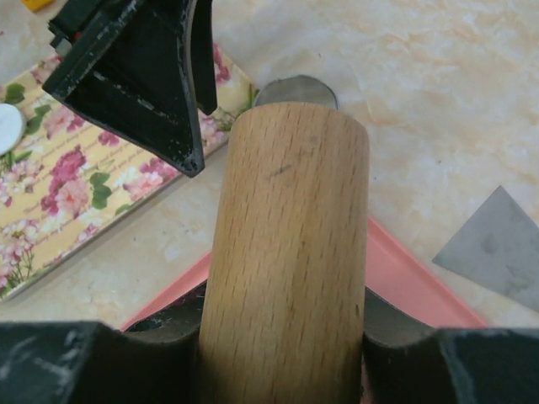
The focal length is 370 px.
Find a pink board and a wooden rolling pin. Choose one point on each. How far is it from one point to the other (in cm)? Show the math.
Pink board: pixel (401, 279), depth ≈ 26.5 cm
Wooden rolling pin: pixel (281, 320), depth ≈ 6.5 cm
Difference in the image plane ≈ 8.8 cm
Depth difference = 26.5 - 6.5 = 20.0 cm
Straight-line distance = √(difference in the image plane² + depth difference²) = √(8.8² + 20.0²) = 21.9 cm
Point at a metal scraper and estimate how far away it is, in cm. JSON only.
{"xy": [499, 252], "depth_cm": 26.7}
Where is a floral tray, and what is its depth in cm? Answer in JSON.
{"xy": [26, 202], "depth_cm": 32.7}
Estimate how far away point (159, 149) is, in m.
0.20
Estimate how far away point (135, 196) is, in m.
0.32
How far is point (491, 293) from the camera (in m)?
0.26
